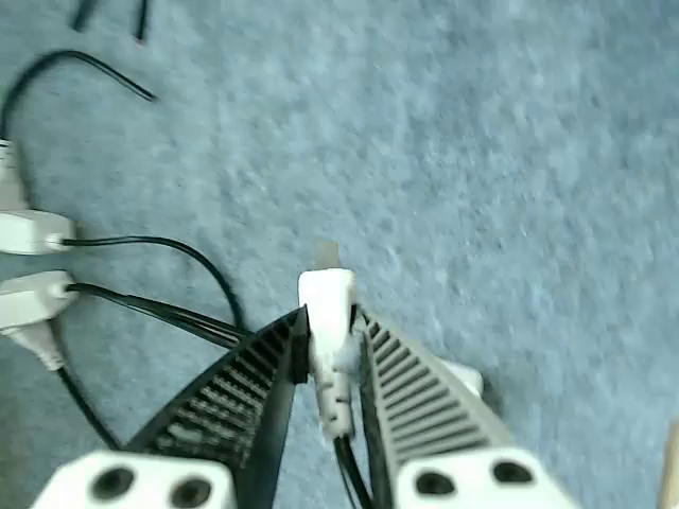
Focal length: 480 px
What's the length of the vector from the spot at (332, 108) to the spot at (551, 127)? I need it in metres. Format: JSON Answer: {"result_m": 0.092}
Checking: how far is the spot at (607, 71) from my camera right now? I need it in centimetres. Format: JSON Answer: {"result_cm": 18.2}
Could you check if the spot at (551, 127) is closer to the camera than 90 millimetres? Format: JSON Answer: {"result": false}
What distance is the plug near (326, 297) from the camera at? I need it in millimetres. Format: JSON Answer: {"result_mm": 131}
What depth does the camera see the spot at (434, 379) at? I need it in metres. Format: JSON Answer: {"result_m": 0.099}
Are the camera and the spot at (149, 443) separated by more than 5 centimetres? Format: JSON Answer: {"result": true}
